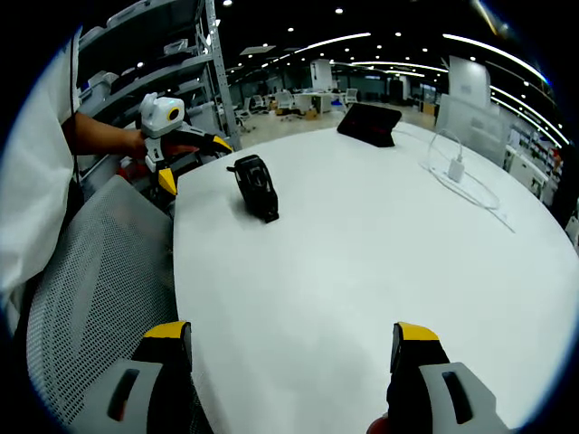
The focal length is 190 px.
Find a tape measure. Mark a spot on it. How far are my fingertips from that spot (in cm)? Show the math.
Where the fingertips would meet: pixel (297, 317), depth ≈ 12.5 cm
Tape measure: pixel (255, 185), depth ≈ 27.1 cm
Ahead = object depth - fingertip depth = 27.1 - 12.5 = 14.6 cm
Right of the fingertips ≈ -5.7 cm
Down from the fingertips ≈ -12.6 cm
Total distance = sqrt(ahead^2 + right^2 + down^2) = sqrt(14.6^2 + (-5.7)^2 + (-12.6)^2) = 20.1 cm
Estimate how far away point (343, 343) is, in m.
0.152
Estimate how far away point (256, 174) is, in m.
0.271
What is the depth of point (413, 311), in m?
0.159
